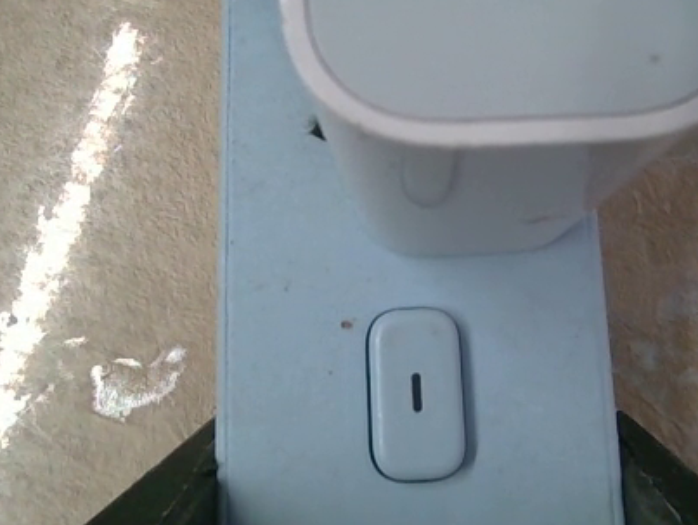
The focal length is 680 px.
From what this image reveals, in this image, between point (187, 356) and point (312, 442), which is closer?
point (312, 442)

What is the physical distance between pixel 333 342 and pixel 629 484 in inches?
1.44

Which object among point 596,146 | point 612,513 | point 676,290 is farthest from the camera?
point 676,290

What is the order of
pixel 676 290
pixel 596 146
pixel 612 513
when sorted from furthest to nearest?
pixel 676 290, pixel 612 513, pixel 596 146

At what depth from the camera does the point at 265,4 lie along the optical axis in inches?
3.21

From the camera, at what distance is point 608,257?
0.330 feet

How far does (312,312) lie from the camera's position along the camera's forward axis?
0.252ft

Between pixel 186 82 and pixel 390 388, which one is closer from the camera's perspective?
pixel 390 388

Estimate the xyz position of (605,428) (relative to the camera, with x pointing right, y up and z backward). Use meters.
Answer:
(0.028, -0.018, -0.072)

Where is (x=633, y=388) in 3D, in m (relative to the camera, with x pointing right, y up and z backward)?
(0.042, -0.019, -0.097)

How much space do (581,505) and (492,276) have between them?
0.03 m

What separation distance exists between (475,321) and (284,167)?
0.03m

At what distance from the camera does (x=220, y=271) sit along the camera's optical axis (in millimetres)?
79

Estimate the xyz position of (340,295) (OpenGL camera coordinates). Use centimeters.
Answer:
(-0.1, -0.4, -7.7)

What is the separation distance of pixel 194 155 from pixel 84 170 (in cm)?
1.8

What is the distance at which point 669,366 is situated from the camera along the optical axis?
97mm

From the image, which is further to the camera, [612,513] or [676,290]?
[676,290]

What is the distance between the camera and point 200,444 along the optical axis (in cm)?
8.4

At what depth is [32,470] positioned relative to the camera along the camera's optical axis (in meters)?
0.11

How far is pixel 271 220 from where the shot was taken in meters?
0.08

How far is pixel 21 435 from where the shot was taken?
0.11m

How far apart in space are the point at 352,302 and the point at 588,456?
0.03 metres

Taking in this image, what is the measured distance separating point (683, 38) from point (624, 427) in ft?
0.20
